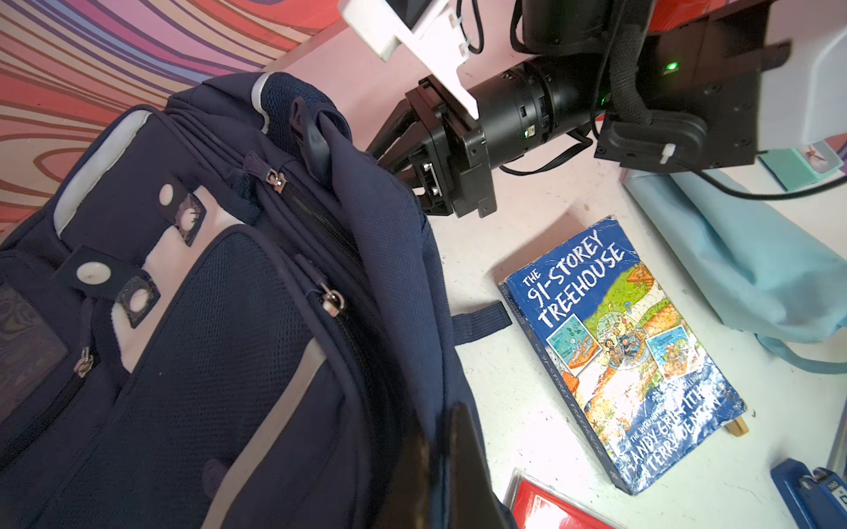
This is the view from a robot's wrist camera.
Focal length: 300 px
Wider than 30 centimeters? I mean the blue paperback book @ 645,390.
no

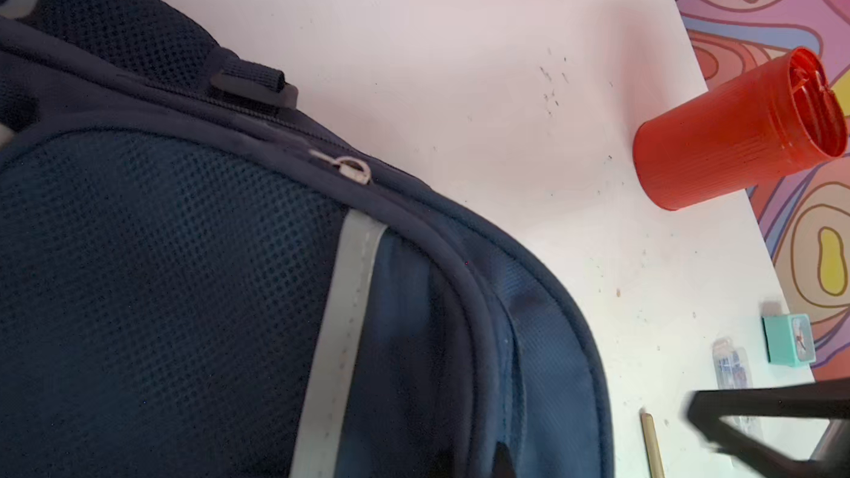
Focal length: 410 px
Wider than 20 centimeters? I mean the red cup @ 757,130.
no

